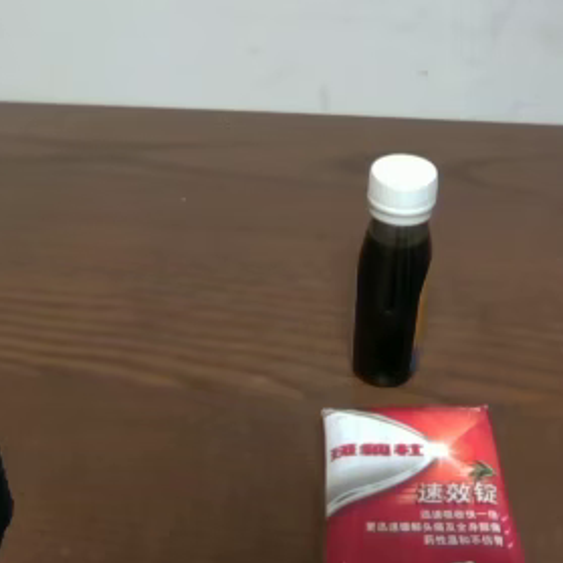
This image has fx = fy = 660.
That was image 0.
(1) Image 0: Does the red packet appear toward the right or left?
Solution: Right.
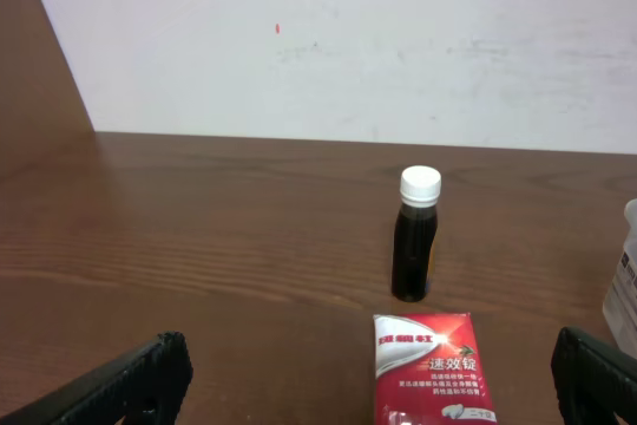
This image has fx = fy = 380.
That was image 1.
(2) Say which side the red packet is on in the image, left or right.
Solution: Right.
